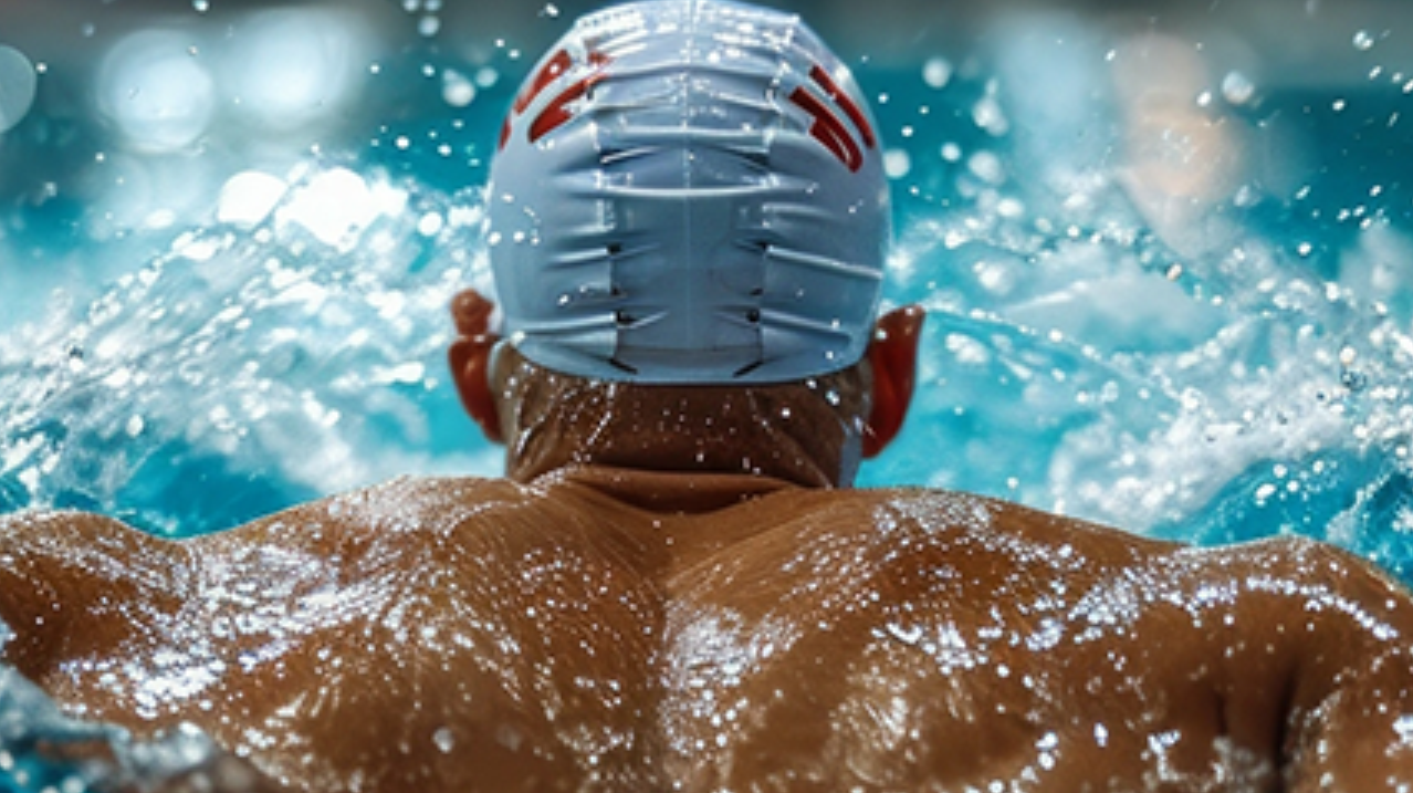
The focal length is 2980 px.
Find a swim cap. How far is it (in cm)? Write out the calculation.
Pixel: (688, 200)
Edges: (489, 187), (887, 217)
Size in pixels = √((887 - 489)² + (217 - 187)²) = 399 px
True size ≈ 16.0 cm
Distance = focal length · true size / size in pixels = 2980 · 16.0 / 399 = 119.5 cm
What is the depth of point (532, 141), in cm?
121.7
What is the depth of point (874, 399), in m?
1.265
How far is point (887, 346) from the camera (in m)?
1.266
